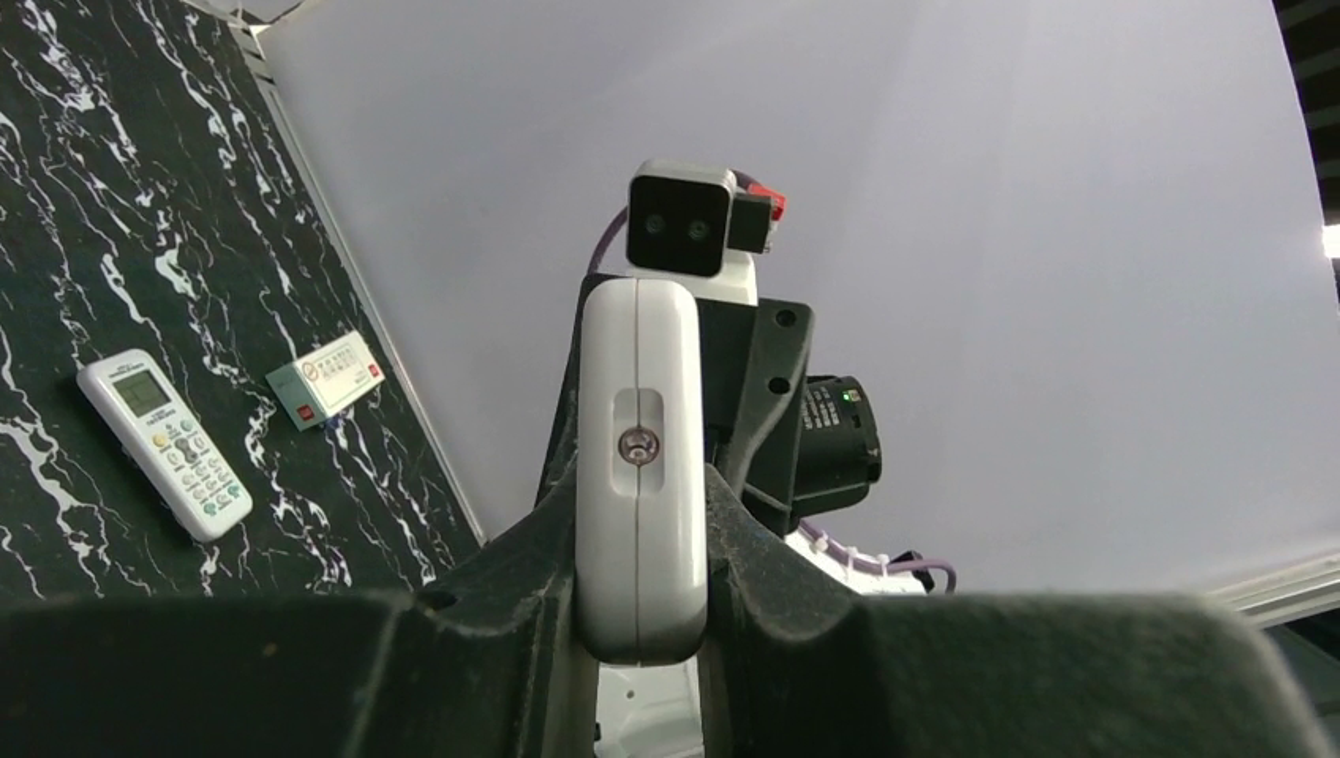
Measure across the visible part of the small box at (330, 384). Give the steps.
Physical size: about 5.4 cm
Opposite edges: (312, 353), (343, 407)
Apparent size = sqrt((343 - 312)^2 + (407 - 353)^2) = 62 px
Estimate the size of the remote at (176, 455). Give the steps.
Physical size: about 13.1 cm
Opposite edges: (106, 359), (230, 528)
Apparent size = sqrt((230 - 106)^2 + (528 - 359)^2) = 210 px
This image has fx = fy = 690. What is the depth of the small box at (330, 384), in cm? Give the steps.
Distance = focal length * physical size / apparent size = 690 * 5.4 / 62 = 60.1 cm
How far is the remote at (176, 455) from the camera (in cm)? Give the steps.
Distance = focal length * physical size / apparent size = 690 * 13.1 / 210 = 43.0 cm
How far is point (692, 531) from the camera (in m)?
0.09
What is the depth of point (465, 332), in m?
0.83
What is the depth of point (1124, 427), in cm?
73.9
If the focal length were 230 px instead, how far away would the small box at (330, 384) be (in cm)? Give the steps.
Distance = focal length * physical size / apparent size = 230 * 5.4 / 62 = 20.0 cm
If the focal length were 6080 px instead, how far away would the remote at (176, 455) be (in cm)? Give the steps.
Distance = focal length * physical size / apparent size = 6080 * 13.1 / 210 = 379.3 cm
